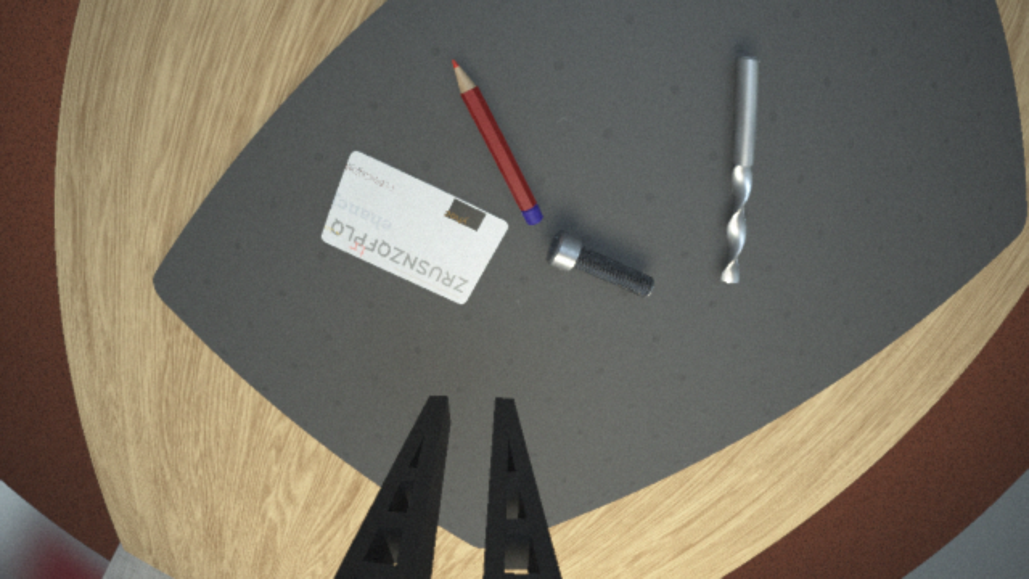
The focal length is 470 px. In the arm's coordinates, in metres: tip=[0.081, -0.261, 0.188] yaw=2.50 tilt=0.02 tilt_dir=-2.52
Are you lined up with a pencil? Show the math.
Pencil: pixel (497, 147)
Spot straight below the gripper: (495, 210)
Gap right in the picture ≈ 0.001 m
Gap up in the picture ≈ 0.034 m
Picture right, in the arm's axes = (cos(yaw), sin(yaw)) = (cos(2.50), sin(2.50)) = (-0.801, 0.598)
Picture up, in the arm's axes = (-sin(yaw), cos(yaw)) = (-0.598, -0.801)
Move = gap right · picture right + gap up · picture up = 0.001 · (-0.801, 0.598) + 0.034 · (-0.598, -0.801) = (-0.021, -0.027) m
New position = tip + move = (0.081, -0.261) + (-0.021, -0.027) = (0.060, -0.288) m
Distance to move = √((-0.021)² + (-0.027)²) = 0.034 m
Lined up (within 0.02 m)? 0.034 ≥ 0.02, so no
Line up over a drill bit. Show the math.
Drill bit: pixel (742, 158)
Spot straight below the gripper: (495, 210)
Gap right in the picture ≈ 0.117 m
Gap up in the picture ≈ 0.037 m
Picture right, in the arm's axes = (cos(yaw), sin(yaw)) = (cos(2.50), sin(2.50)) = (-0.801, 0.598)
Picture up, in the arm's axes = (-sin(yaw), cos(yaw)) = (-0.598, -0.801)
Move = gap right · picture right + gap up · picture up = 0.117 · (-0.801, 0.598) + 0.037 · (-0.598, -0.801) = (-0.116, 0.040) m
New position = tip + move = (0.081, -0.261) + (-0.116, 0.040) = (-0.035, -0.221) m
Distance to move = √((-0.116)² + 0.040²) = 0.123 m
Lined up to begin with (within 0.02 m)? 0.123 ≥ 0.02, so no
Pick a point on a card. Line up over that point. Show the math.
Card: pixel (412, 227)
Spot straight below the gripper: (495, 210)
Gap right in the picture ≈ -0.043 m
Gap up in the picture ≈ -0.010 m
Picture right, in the arm's axes = (cos(yaw), sin(yaw)) = (cos(2.50), sin(2.50)) = (-0.801, 0.598)
Picture up, in the arm's axes = (-sin(yaw), cos(yaw)) = (-0.598, -0.801)
Move = gap right · picture right + gap up · picture up = -0.043 · (-0.801, 0.598) + (-0.010) · (-0.598, -0.801) = (0.040, -0.018) m
New position = tip + move = (0.081, -0.261) + (0.040, -0.018) = (0.121, -0.279) m
Distance to move = √(0.040² + (-0.018)²) = 0.044 m
Lined up to begin with (within 0.02 m)? 0.044 ≥ 0.02, so no
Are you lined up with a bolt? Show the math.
Bolt: pixel (595, 264)
Spot straight below the gripper: (495, 210)
Gap right in the picture ≈ 0.049 m
Gap up in the picture ≈ -0.022 m
Picture right, in the arm's axes = (cos(yaw), sin(yaw)) = (cos(2.50), sin(2.50)) = (-0.801, 0.598)
Picture up, in the arm's axes = (-sin(yaw), cos(yaw)) = (-0.598, -0.801)
Move = gap right · picture right + gap up · picture up = 0.049 · (-0.801, 0.598) + (-0.022) · (-0.598, -0.801) = (-0.026, 0.047) m
New position = tip + move = (0.081, -0.261) + (-0.026, 0.047) = (0.055, -0.214) m
Distance to move = √((-0.026)² + 0.047²) = 0.054 m
Lined up (within 0.02 m)? 0.054 ≥ 0.02, so no
